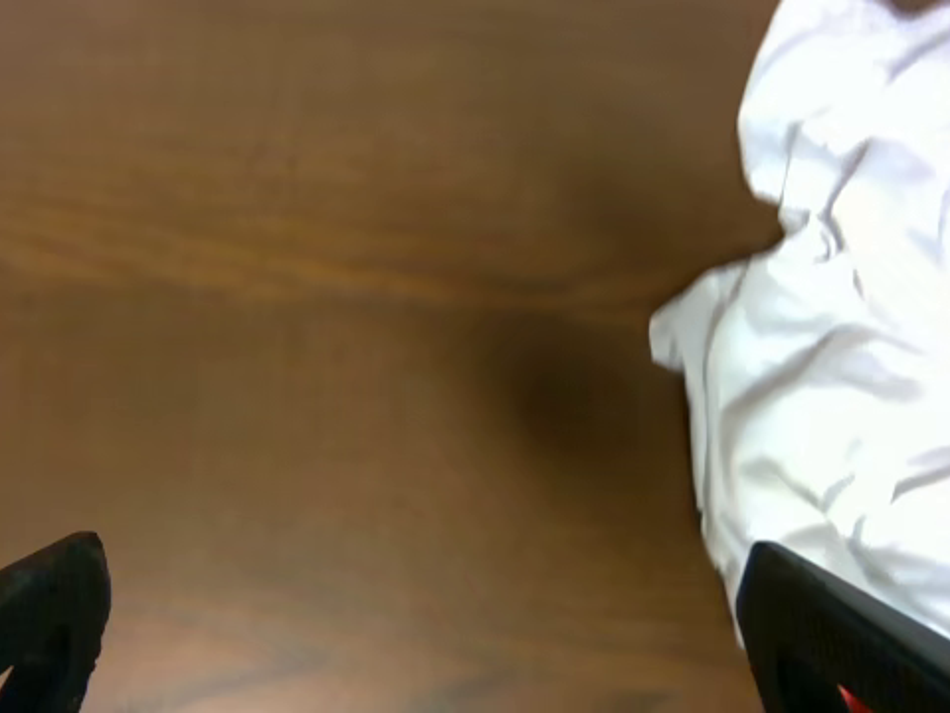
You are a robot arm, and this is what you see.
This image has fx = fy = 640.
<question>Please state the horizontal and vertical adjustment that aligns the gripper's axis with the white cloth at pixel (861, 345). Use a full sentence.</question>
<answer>Aligning the claw with the white cloth at pixel (861, 345) in gripper coordinates takes 0.217 m right and 0.057 m down.</answer>
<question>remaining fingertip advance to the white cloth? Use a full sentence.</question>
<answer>For the fingertips to be even with the white cloth, the arm must advance 0.221 m.</answer>
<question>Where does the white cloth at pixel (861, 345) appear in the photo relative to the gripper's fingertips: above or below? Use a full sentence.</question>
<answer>In the photo, the white cloth at pixel (861, 345) is above the gripper's fingertips.</answer>
